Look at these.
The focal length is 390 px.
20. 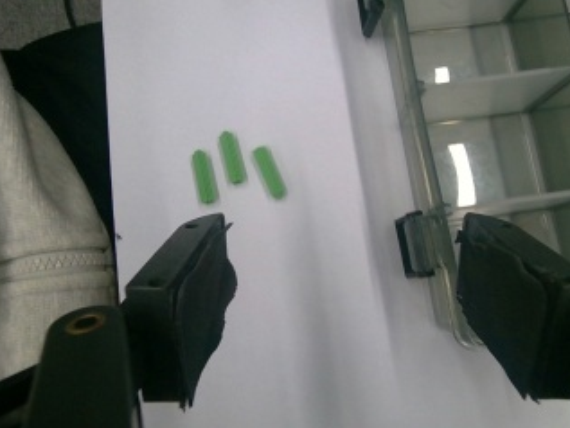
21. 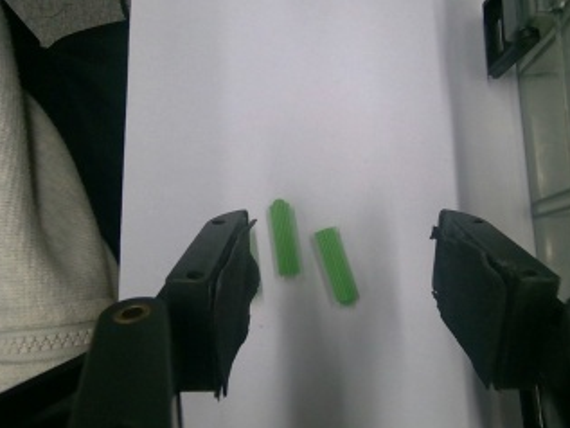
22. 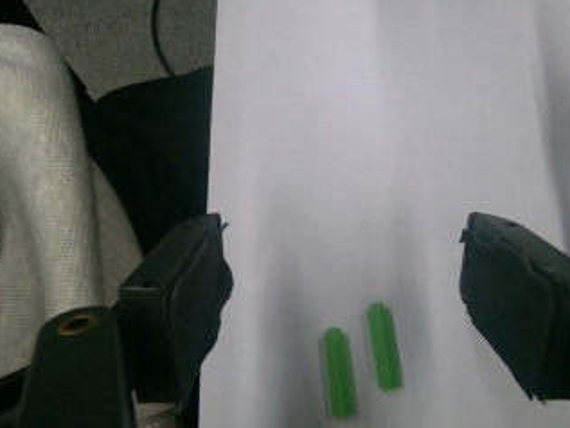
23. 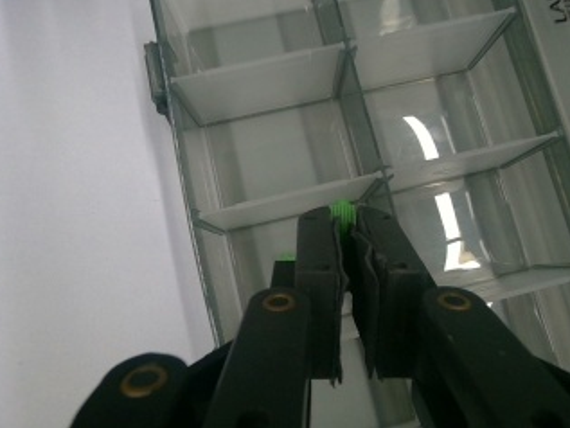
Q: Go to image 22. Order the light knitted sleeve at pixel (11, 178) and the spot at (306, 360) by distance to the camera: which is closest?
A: The spot at (306, 360)
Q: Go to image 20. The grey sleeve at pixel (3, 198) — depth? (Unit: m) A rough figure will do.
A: 0.20 m
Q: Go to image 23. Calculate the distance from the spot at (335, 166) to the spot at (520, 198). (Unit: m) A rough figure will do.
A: 0.08 m
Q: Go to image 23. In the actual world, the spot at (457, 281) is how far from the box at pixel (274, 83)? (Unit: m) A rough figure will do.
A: 0.11 m
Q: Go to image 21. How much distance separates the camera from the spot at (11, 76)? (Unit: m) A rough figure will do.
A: 0.19 m
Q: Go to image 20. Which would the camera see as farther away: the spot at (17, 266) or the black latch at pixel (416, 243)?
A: The spot at (17, 266)
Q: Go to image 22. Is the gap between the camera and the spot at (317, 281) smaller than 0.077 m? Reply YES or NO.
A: NO
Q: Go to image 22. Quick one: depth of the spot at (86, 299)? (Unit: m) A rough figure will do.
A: 0.15 m
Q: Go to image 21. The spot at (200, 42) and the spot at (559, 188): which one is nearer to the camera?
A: The spot at (559, 188)
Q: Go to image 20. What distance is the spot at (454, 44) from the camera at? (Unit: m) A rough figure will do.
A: 0.19 m
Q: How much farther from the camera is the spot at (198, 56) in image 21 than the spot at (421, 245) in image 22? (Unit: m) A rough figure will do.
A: 0.02 m
